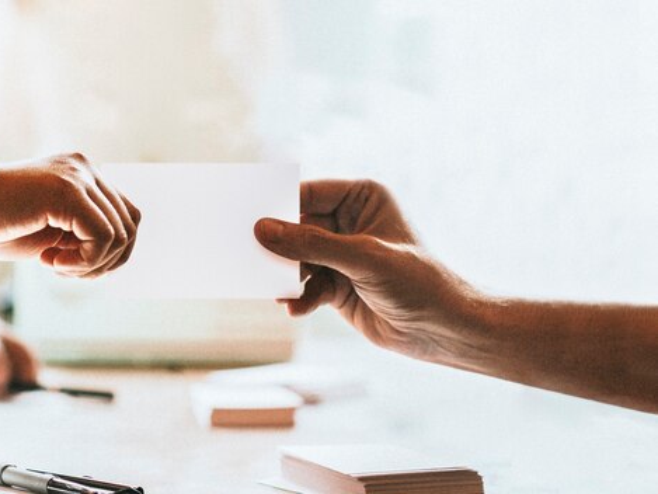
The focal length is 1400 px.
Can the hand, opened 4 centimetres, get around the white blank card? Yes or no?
No
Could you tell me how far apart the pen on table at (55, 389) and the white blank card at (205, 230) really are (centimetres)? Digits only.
21
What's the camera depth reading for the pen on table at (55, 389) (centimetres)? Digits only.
83
